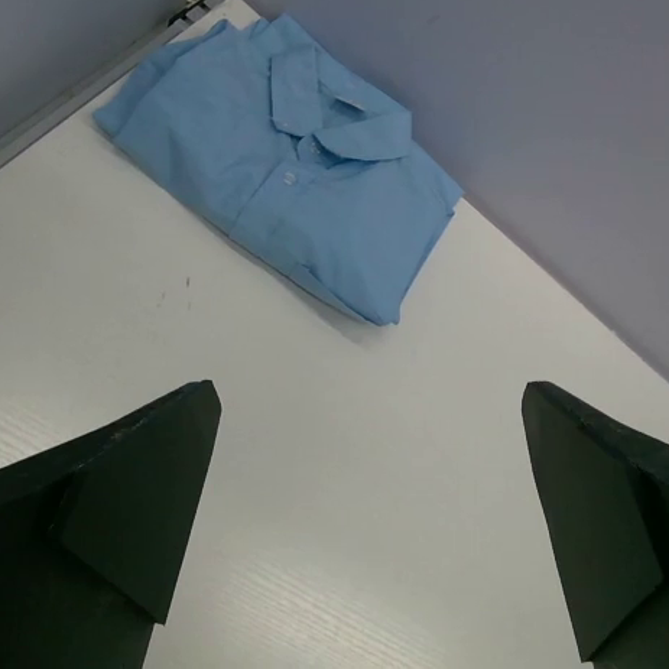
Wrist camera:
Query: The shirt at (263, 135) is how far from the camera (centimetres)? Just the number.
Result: 49.0
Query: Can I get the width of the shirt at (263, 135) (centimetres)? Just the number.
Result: 28.9
